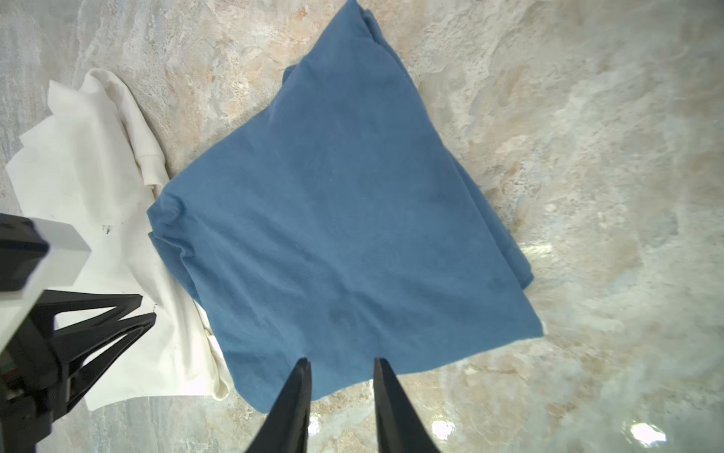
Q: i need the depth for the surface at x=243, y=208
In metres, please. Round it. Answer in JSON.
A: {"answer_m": 0.21}
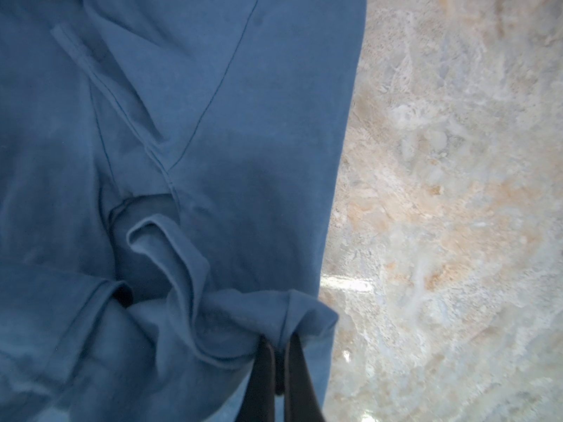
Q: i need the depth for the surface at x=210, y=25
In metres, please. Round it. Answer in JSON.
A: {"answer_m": 0.13}
